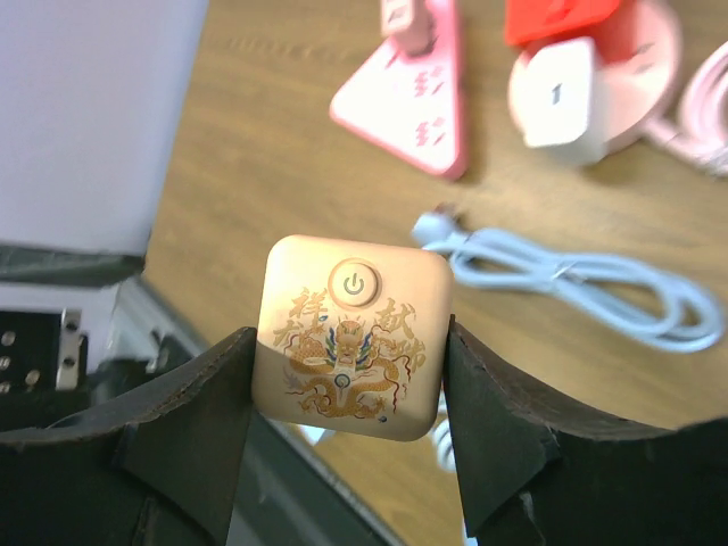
1. Of the two, the spot at x=476, y=433 and the spot at x=685, y=206, which one is farther back?
The spot at x=685, y=206, it's more distant.
2. Distance from camera to the spot at x=391, y=470: does it exceed 0.83 meters?
No
3. Estimate how far from the lens the spot at x=629, y=35 is.
I'd estimate 0.253 meters.
4. Compared to the spot at x=673, y=266, how much farther from the lens is the spot at x=312, y=26?
0.221 meters, approximately.
5. So how far away from us is the spot at x=523, y=178 in this picture?
The camera is 0.344 meters from the spot at x=523, y=178.
